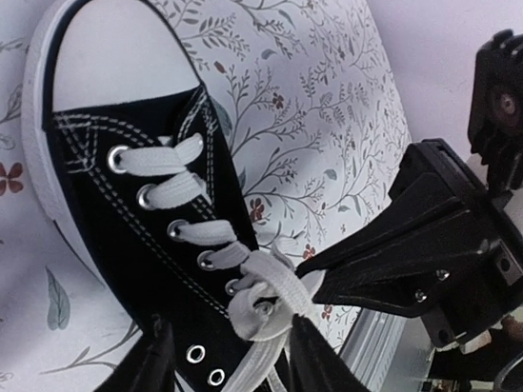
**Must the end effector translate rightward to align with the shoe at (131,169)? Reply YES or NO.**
NO

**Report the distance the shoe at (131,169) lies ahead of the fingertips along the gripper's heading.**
about 1.1 in

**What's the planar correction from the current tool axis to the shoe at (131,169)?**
1.3 in left, 1.7 in up

